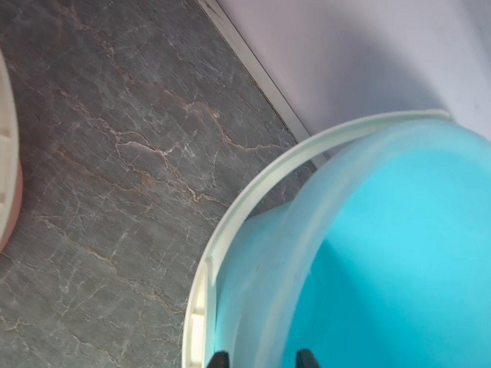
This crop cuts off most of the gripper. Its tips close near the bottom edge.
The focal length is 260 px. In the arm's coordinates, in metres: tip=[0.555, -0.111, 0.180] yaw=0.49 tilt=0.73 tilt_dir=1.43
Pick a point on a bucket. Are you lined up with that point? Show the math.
Bucket: pixel (403, 274)
Going straight down, the gripper lands at: (212, 327)
Error right in the image ≈ 0.131 m
Error up in the image ≈ 0.023 m
Image right, in the arm's axes = (cos(yaw), sin(yaw)) = (cos(0.49), sin(0.49)) = (0.882, 0.471)
Image up, in the arm's axes = (-sin(yaw), cos(yaw)) = (-0.471, 0.882)
Move = error right × image right + error up × image up = 0.131 × (0.882, 0.471) + 0.023 × (-0.471, 0.882) = (0.105, 0.082) m
Target = tip + move = (0.555, -0.111) + (0.105, 0.082) = (0.660, -0.029) m
Length of the move = √(0.105² + 0.082²) = 0.133 m
Lined up (within 0.02 m)? 0.133 ≥ 0.02, so no
